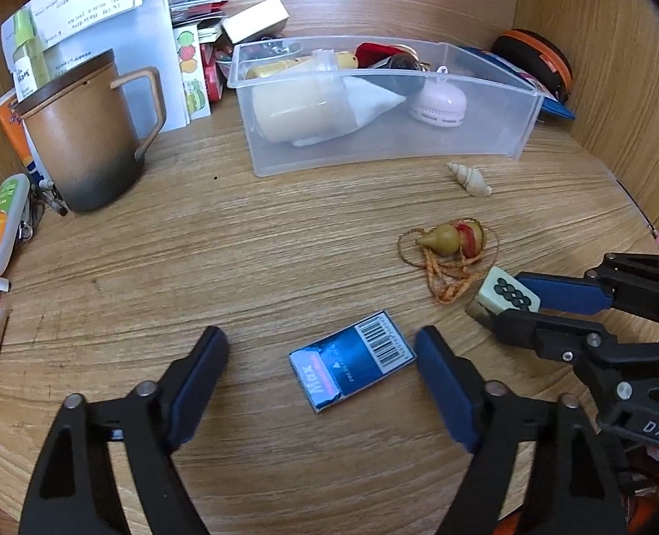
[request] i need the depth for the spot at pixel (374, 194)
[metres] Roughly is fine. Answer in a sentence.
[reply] In camera coordinates, the spot at pixel (374, 194) has a depth of 0.18 m.
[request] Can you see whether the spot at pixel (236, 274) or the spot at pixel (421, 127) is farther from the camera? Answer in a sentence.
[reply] Between the spot at pixel (236, 274) and the spot at pixel (421, 127), the greater distance from the camera belongs to the spot at pixel (421, 127).
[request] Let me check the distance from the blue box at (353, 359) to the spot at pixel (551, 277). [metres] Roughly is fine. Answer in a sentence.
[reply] The distance of the blue box at (353, 359) from the spot at pixel (551, 277) is about 0.11 m.
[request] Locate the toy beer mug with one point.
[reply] This image doesn't seem to have a toy beer mug in it.
